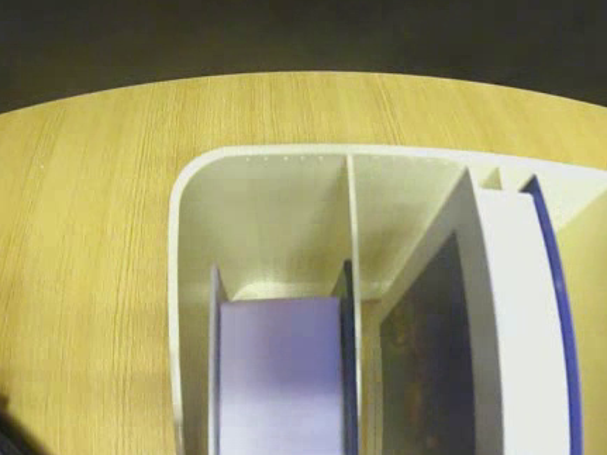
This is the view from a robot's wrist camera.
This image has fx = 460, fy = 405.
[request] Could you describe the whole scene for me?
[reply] A cream plastic holder with compartments sits on a light wood-grain tabletop with a curved edge. Book-like items stand inside it, showing pale lavender and white surfaces. Beyond the table the background is very dark.
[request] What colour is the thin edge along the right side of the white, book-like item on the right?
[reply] The thin edge is blue.
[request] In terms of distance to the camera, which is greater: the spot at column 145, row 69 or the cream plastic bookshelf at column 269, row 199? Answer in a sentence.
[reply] The spot at column 145, row 69 is more distant.
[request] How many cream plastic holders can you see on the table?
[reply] Just one.
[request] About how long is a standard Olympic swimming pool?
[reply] 50 metres.
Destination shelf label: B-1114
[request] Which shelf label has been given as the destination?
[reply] The destination shelf label is B-1114.
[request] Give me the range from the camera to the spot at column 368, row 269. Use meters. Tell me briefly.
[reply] Close to 0.348 meters.
